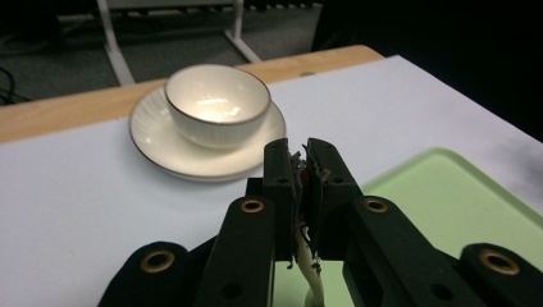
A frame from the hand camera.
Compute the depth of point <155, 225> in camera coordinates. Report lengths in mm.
264 millimetres

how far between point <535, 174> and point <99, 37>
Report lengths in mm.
1962 millimetres

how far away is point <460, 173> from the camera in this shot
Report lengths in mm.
392 millimetres

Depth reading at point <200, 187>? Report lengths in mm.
303 millimetres

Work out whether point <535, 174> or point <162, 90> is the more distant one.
point <535, 174>

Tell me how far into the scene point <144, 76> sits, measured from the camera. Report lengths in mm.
1428 millimetres

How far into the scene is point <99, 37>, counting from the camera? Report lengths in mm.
1598 millimetres

